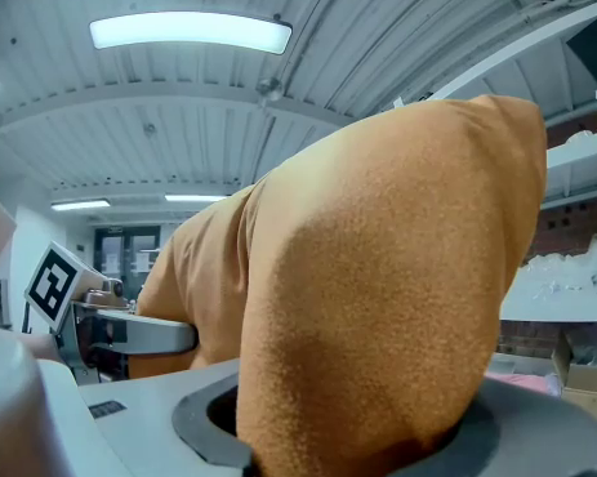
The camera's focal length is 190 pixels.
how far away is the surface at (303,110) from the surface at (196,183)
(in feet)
~7.7 feet
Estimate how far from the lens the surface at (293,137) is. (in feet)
~7.9 feet
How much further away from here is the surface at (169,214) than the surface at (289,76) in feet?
~8.8 feet
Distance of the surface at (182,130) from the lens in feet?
~6.9 feet
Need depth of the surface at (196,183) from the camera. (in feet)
~10.7 feet
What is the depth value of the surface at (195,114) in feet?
~6.2 feet
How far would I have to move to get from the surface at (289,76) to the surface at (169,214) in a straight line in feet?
~13.1 feet
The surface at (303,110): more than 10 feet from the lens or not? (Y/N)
N
